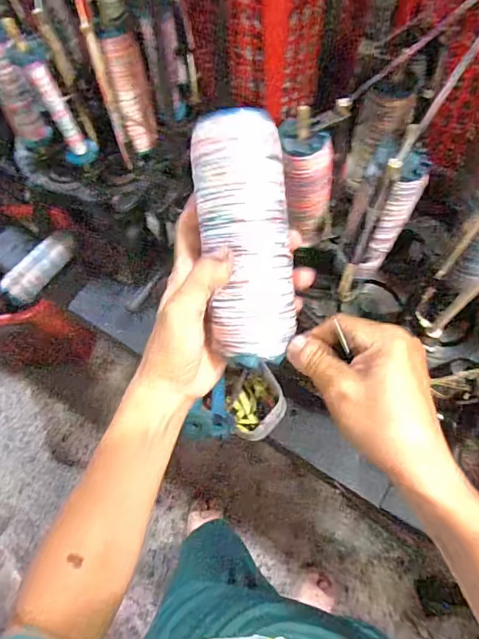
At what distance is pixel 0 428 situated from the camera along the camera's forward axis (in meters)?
1.278

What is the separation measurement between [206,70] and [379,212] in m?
0.511

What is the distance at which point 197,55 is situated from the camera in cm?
70.2

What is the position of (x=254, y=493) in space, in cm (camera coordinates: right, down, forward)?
(4.2, 47.0, 116.1)

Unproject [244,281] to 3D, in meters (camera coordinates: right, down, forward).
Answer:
(0.003, -0.023, 0.263)

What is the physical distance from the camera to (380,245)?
0.431m

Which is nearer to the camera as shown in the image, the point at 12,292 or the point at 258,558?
the point at 12,292

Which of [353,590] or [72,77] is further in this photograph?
[353,590]

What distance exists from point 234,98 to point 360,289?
0.476 m

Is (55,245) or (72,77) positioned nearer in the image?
(72,77)

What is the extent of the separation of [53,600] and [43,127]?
1.908 ft

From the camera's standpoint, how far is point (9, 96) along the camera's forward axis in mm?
560

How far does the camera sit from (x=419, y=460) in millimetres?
232

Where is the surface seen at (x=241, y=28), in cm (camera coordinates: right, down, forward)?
(0.3, -47.0, 70.0)

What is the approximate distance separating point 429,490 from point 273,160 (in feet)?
0.690

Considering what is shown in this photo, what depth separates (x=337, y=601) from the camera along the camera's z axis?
3.453 feet

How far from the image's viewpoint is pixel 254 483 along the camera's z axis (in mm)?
1168

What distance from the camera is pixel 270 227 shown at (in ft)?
0.867

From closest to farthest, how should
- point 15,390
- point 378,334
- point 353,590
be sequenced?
point 378,334
point 353,590
point 15,390

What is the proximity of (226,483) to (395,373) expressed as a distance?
1.025 meters

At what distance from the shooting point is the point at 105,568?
30.1 cm

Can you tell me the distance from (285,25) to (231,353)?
2.199ft

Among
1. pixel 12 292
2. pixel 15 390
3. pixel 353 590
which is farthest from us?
pixel 15 390
